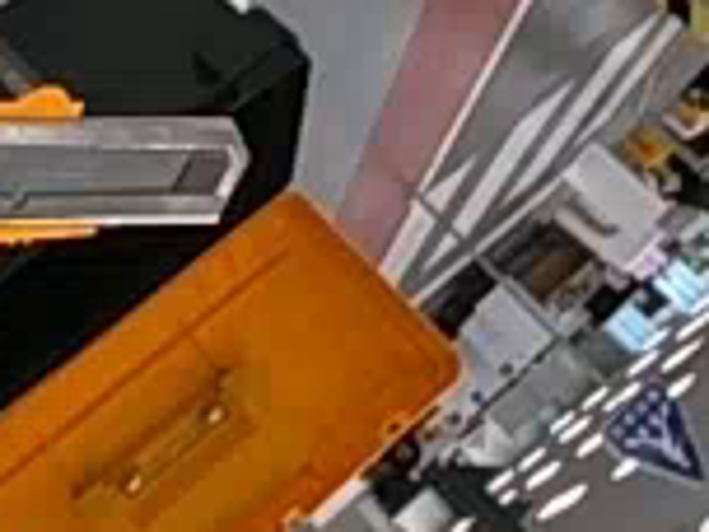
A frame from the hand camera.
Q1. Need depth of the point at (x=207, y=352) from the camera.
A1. 2.3 ft

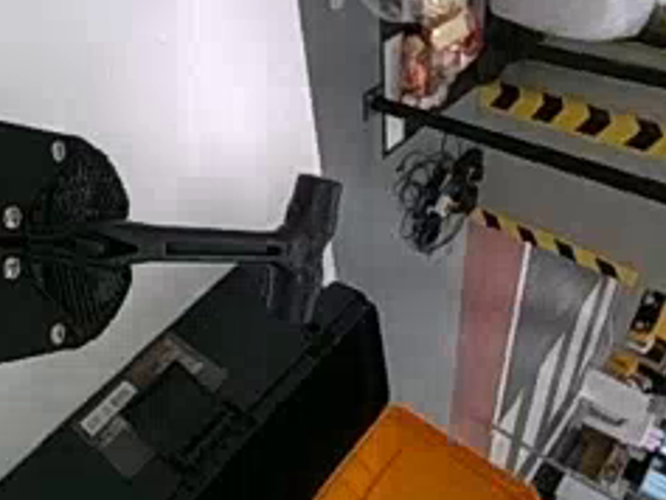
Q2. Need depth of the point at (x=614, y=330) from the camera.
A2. 27.9 ft

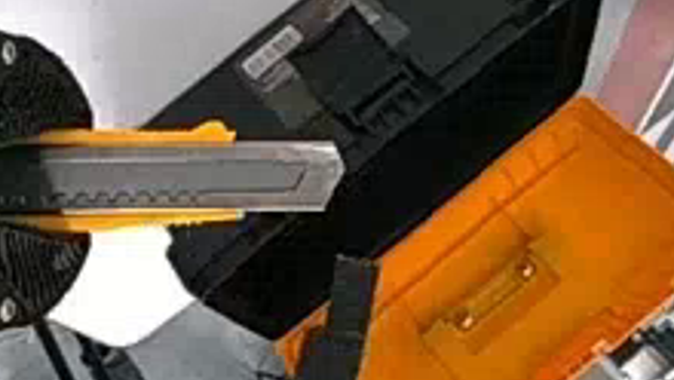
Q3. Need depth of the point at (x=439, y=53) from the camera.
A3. 1.5 ft

